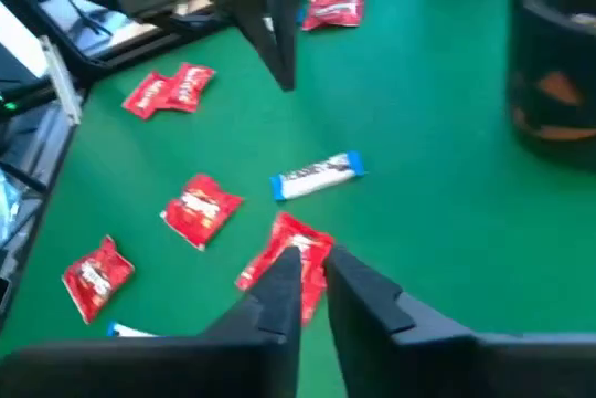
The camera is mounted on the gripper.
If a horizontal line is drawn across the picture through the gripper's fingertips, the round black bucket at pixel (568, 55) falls above it.
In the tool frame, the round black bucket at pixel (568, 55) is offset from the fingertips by 0.158m right, 0.061m up and 0.129m forward.
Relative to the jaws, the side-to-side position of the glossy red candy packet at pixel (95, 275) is 0.216m left.
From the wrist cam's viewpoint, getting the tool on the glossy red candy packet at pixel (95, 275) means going down.
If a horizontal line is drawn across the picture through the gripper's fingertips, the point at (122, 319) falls below it.
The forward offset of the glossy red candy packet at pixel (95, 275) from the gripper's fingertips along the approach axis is 0.243m.
